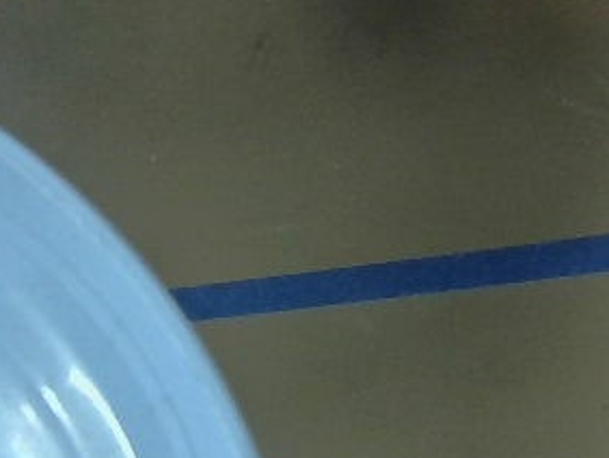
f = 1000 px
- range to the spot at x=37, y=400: 6.0 inches
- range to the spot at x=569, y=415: 10.7 inches
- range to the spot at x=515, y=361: 10.7 inches
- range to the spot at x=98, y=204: 10.6 inches
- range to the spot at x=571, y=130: 10.3 inches
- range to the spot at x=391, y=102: 10.3 inches
